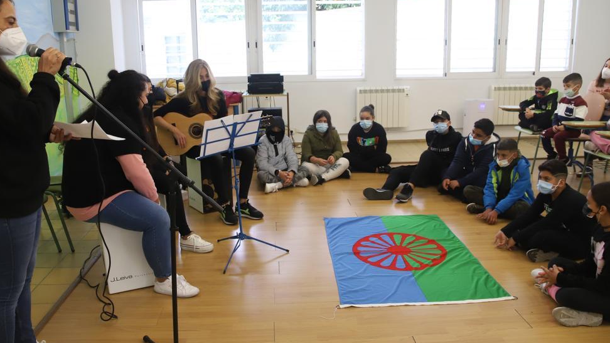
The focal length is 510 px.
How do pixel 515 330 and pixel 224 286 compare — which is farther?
pixel 224 286

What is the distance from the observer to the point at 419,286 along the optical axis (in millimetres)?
3184

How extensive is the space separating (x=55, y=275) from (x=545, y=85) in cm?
548

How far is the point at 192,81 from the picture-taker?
4.47 meters

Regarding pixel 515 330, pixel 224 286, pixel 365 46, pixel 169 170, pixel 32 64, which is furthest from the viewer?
pixel 365 46

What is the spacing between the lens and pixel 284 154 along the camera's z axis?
5.48 metres

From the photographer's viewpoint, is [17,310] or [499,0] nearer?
[17,310]

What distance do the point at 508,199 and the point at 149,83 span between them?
291 centimetres

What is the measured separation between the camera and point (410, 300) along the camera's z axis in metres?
3.03

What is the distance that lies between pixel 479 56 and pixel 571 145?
2.36 metres

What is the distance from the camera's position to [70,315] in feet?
9.46

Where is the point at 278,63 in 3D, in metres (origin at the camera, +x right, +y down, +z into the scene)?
(-0.38, -1.57, 7.37)

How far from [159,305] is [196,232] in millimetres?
1199

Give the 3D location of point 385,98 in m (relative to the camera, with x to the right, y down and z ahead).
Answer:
(1.16, -1.07, 7.47)

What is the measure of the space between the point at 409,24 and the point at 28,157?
6.39 metres

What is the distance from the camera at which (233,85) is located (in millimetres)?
7309

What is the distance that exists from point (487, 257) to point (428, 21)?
474cm

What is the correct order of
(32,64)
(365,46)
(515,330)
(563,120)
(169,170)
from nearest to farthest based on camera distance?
(169,170) → (515,330) → (32,64) → (563,120) → (365,46)

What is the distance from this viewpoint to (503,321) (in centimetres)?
281

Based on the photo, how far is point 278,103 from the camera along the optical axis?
7.42 meters

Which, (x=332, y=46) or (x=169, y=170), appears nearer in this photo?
(x=169, y=170)

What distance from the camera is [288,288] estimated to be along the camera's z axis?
320 cm

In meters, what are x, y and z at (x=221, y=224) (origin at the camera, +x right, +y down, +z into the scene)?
(-0.71, 0.45, 4.34)
